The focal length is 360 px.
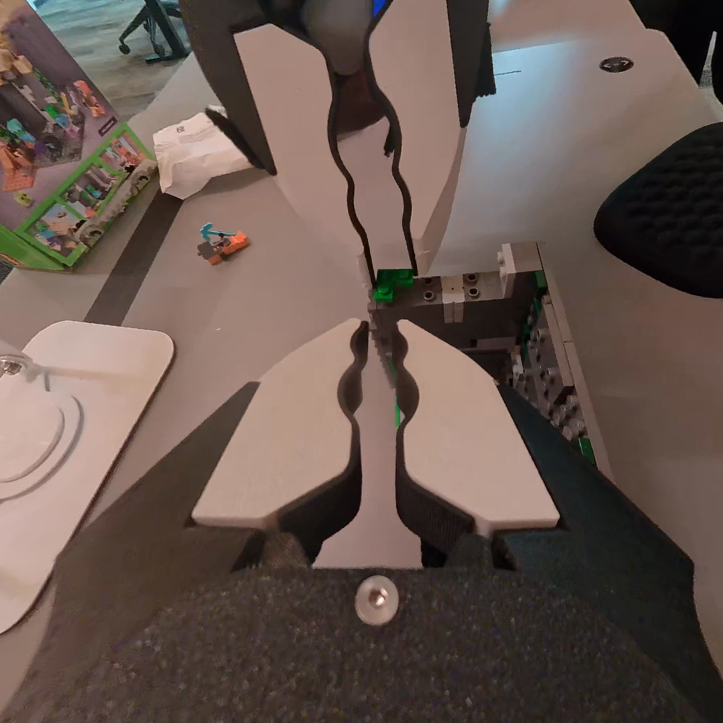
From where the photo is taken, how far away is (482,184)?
34.6 cm

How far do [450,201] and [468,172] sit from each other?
0.27m

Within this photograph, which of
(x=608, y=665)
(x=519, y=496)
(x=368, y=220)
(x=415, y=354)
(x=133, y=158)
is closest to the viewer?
(x=608, y=665)

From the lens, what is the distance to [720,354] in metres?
0.22

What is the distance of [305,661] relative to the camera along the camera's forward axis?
4.5cm

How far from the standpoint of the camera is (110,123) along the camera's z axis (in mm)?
436

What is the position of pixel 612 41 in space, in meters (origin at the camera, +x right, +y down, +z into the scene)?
(0.310, -0.395, 0.415)

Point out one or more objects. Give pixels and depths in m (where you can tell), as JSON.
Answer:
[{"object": "black mesh cushion", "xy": [718, 208]}, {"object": "white paper bag", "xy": [194, 156], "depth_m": 0.414}, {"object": "lego box", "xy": [34, 151], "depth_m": 0.378}]

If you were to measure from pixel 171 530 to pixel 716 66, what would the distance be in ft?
3.86

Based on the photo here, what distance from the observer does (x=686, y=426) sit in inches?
8.24

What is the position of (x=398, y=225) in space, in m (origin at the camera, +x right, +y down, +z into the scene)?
(0.037, -0.133, 0.346)

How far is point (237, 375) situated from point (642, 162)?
16.16 inches

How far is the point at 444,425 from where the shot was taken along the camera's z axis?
0.08m

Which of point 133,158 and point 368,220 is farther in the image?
point 133,158

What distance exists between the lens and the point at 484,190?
343 millimetres

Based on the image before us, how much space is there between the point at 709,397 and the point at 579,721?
0.855 feet

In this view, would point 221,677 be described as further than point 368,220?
No

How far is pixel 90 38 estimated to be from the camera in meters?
3.32
